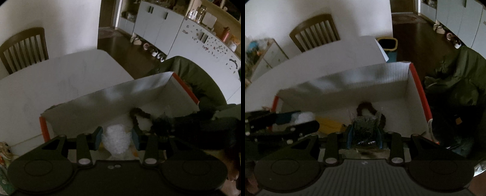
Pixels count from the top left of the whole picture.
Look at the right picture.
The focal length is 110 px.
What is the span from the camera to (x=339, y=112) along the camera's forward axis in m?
0.259

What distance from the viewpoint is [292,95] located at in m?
0.202

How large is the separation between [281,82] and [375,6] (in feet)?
3.278

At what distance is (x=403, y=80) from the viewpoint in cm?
19.2

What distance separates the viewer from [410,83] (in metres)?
0.172

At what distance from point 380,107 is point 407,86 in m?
0.074

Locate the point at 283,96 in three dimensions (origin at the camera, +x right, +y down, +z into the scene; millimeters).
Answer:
(-177, -9, 201)

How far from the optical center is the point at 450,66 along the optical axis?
367 mm

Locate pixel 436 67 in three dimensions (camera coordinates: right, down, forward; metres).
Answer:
(0.354, -0.159, 0.452)

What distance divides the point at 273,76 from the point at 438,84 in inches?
32.61

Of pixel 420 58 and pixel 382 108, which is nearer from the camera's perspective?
pixel 382 108

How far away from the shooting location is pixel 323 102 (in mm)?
238

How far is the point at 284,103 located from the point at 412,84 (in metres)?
0.264

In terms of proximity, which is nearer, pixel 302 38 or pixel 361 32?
pixel 302 38

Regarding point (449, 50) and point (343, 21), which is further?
point (449, 50)

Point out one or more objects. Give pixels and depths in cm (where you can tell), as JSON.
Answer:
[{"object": "wooden chair", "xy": [315, 31], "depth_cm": 85.1}, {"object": "olive-green coat", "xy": [460, 75]}, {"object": "bin", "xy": [388, 45], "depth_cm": 111.4}]

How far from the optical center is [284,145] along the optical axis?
0.083 metres

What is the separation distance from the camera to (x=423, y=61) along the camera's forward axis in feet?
4.025
